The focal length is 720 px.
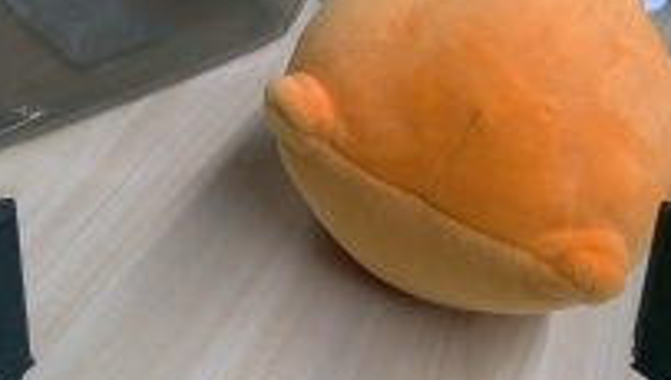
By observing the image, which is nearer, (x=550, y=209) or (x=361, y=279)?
(x=550, y=209)

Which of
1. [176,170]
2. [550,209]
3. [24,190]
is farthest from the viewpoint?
[176,170]

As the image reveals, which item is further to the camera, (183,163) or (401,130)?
(183,163)

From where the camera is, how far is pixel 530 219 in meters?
0.193

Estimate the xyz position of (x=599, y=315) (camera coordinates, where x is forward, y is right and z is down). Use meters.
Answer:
(0.276, 0.097, 0.047)

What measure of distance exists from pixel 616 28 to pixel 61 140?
0.622 ft

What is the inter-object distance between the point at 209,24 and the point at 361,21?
0.104 metres

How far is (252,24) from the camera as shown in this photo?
0.320 meters

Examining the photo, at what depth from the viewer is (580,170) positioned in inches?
7.65

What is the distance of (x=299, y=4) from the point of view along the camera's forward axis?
34.2cm

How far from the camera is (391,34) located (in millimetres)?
205

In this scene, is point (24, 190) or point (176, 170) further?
point (176, 170)

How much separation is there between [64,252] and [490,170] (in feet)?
0.440

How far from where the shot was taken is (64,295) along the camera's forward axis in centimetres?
21.4

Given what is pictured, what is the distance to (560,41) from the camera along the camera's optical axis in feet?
0.659

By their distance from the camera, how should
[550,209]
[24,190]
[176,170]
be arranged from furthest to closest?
1. [176,170]
2. [24,190]
3. [550,209]

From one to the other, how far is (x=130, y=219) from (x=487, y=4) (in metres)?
0.134

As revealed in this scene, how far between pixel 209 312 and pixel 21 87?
10.0 cm

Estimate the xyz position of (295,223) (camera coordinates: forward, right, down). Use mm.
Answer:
(265, -15, 12)

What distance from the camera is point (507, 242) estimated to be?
0.196m

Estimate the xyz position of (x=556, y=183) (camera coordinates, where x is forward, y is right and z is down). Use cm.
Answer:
(19.3, 5.7, -0.2)

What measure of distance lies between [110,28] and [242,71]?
0.277ft

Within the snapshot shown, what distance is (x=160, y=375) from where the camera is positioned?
8.06 inches
